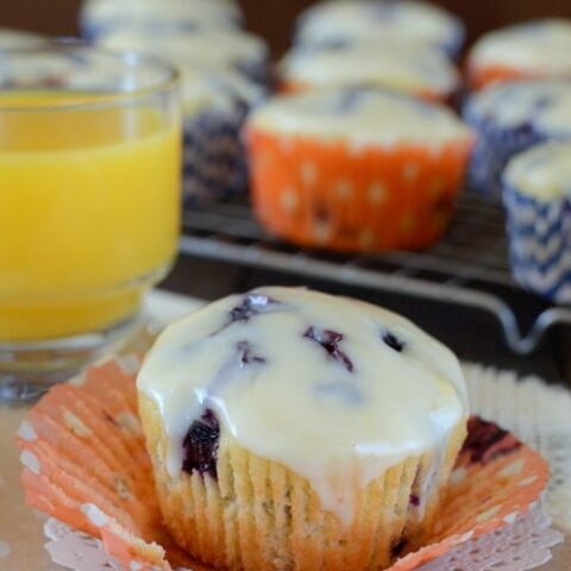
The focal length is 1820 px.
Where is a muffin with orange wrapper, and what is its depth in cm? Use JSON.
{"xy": [357, 169], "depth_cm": 58.7}
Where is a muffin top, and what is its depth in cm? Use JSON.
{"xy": [306, 387], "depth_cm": 39.8}
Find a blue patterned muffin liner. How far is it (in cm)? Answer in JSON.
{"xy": [214, 155], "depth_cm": 63.8}
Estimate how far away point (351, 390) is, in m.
0.40
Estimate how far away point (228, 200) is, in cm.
64.5
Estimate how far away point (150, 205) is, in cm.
49.0
